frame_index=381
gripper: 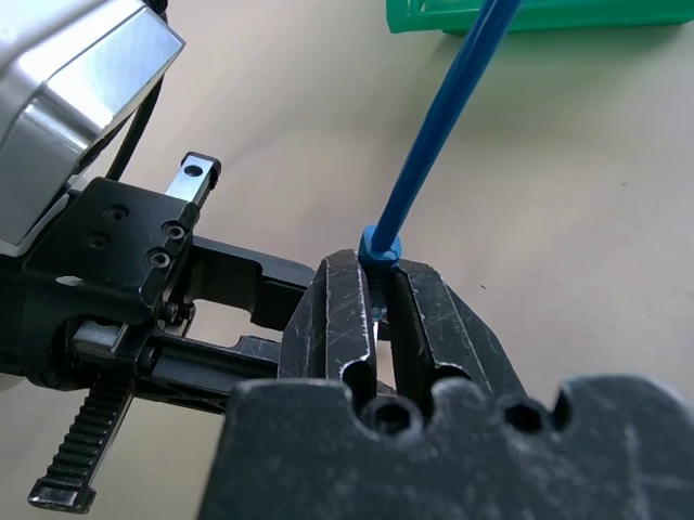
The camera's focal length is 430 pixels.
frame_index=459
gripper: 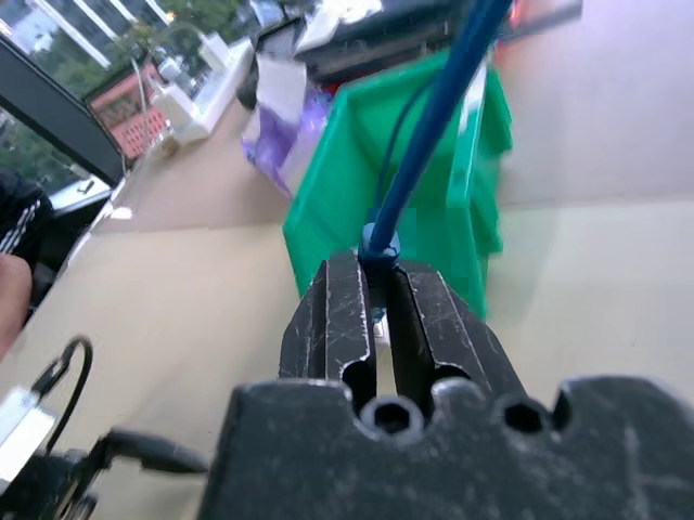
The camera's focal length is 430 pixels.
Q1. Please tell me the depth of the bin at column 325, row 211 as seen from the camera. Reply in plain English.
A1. I'd say 29.2 centimeters.

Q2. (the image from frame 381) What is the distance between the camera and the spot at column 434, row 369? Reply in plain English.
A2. Its depth is about 6.3 centimeters.

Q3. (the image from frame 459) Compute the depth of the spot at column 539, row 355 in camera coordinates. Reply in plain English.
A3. The camera is 21.3 centimeters from the spot at column 539, row 355.

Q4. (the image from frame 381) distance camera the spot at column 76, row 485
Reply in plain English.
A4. Maybe 9.4 centimeters.

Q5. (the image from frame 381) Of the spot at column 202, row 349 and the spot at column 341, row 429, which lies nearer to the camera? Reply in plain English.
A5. The spot at column 341, row 429 sits closer.

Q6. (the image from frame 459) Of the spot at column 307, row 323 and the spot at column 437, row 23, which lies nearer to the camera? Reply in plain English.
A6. The spot at column 307, row 323.

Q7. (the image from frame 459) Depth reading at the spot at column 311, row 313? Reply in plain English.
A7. I'd say 7.1 centimeters.

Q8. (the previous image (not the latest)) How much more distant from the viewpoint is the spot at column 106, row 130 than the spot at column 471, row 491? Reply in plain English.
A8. Looks like 3.0 centimeters.

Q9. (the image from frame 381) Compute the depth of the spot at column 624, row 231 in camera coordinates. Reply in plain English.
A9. It's roughly 12.5 centimeters from the lens.

